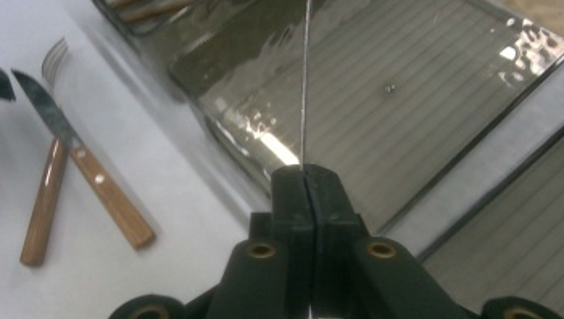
From this vantage point, how far off is the fork @ x=42, y=195? Round it. 24 cm
Can you see whether the spot at x=290, y=194 or the spot at x=411, y=171 is farther from the camera? the spot at x=411, y=171
For this image, is the spot at x=229, y=168 less than 60 cm away from the camera? yes
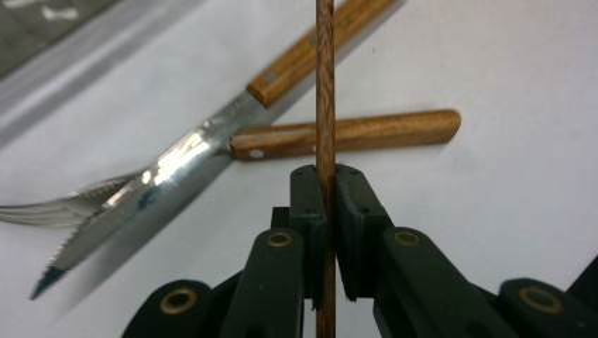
From this vantage point, how far off is the spot at x=143, y=111? Round it. 14 cm
Can you see whether the spot at x=452, y=37 or the wooden-handled knife @ x=212, y=144 is farther from the camera? the spot at x=452, y=37
For this image, is the spot at x=509, y=272 less than 8 cm away from the camera? no
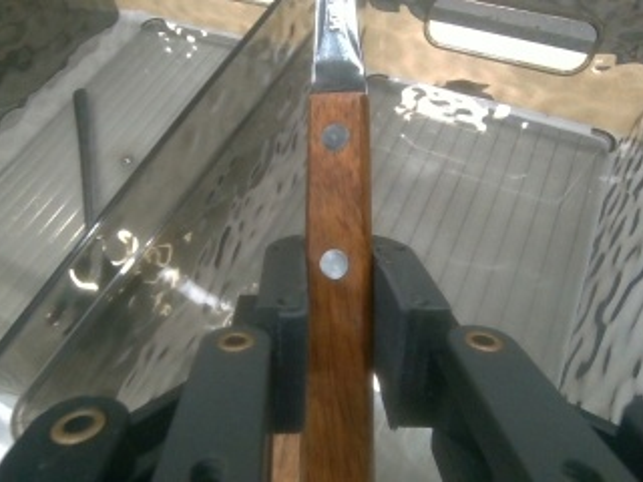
From this vantage point, how far off is the spot at x=258, y=61? Round it. 21 cm
For this image, is the spot at x=629, y=119 less than 20 cm away from the camera? no
